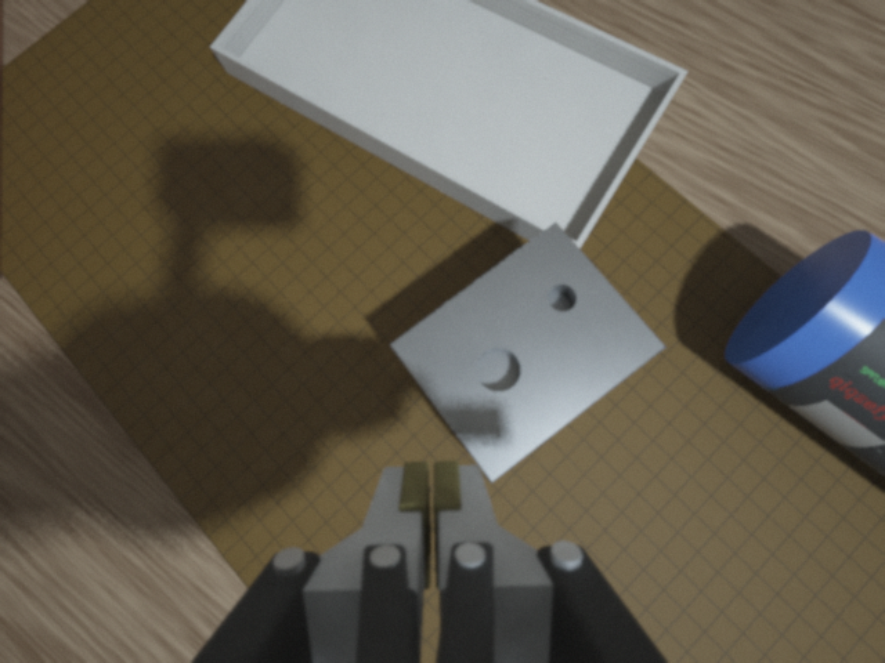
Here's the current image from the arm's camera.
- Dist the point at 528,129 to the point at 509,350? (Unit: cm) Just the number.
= 13.2
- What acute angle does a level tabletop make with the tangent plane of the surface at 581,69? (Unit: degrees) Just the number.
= 0
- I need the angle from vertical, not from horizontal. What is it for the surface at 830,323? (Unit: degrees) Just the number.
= 59
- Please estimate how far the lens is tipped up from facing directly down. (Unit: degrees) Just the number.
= 12
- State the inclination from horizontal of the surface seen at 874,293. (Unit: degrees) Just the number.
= 4
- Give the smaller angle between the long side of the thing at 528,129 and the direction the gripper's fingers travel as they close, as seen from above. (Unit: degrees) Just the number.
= 34
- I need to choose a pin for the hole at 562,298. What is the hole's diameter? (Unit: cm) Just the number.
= 1.1
